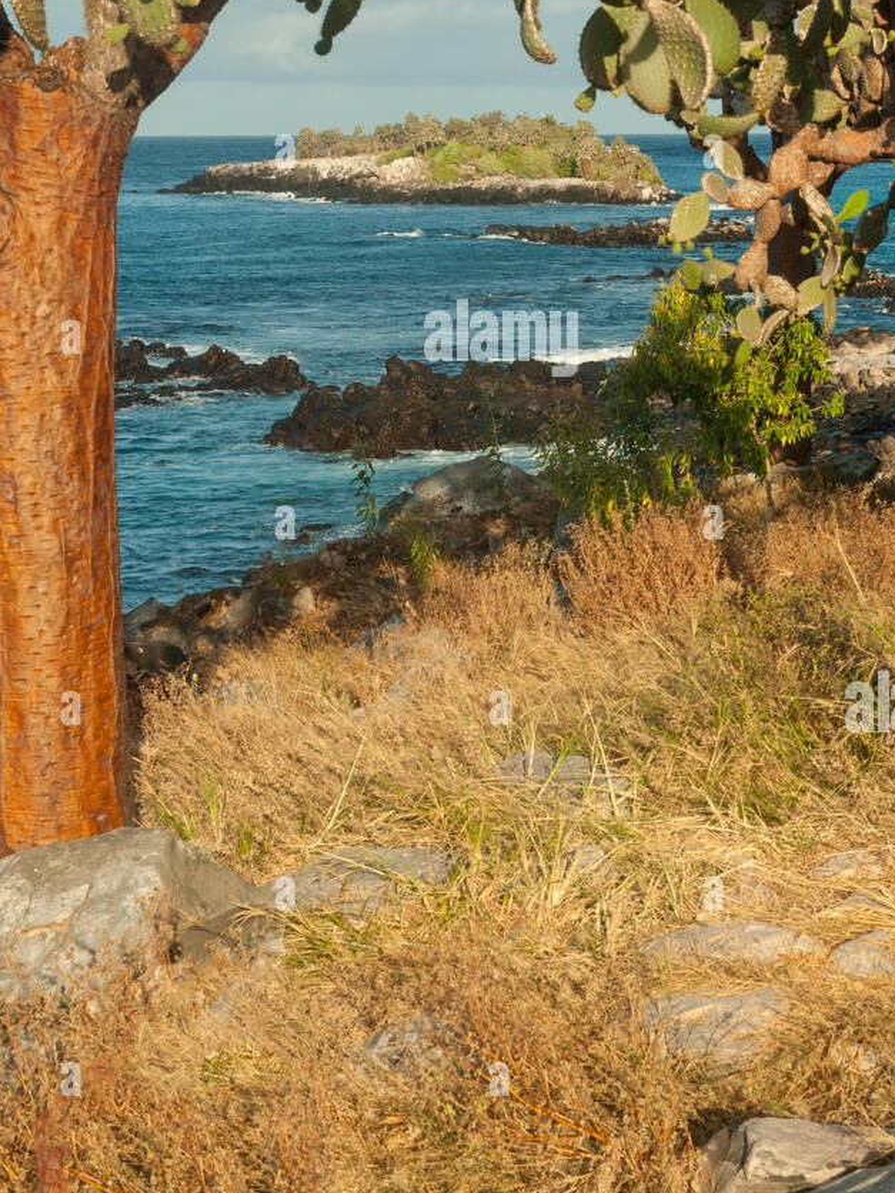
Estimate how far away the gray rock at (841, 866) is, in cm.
537.5
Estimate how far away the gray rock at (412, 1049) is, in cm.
422.3
